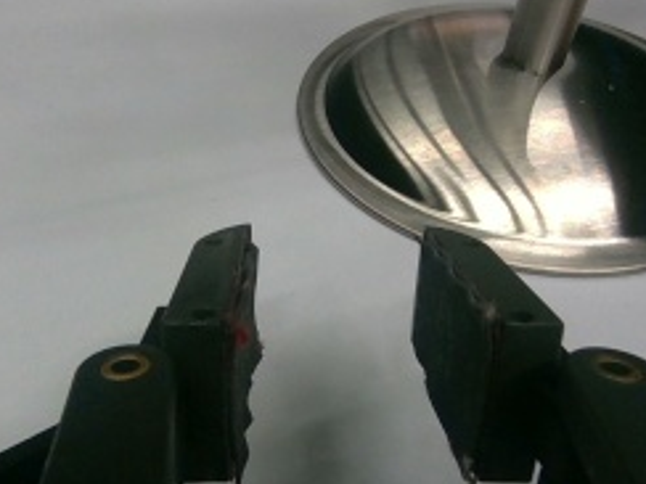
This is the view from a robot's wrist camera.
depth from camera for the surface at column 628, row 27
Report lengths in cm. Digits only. 24.8
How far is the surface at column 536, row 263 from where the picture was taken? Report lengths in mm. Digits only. 155
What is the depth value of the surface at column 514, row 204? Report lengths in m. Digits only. 0.166
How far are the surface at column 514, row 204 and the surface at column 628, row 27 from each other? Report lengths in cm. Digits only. 13.4
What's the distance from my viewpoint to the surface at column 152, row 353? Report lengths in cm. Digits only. 7.1
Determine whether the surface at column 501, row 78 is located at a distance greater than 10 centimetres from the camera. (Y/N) Y
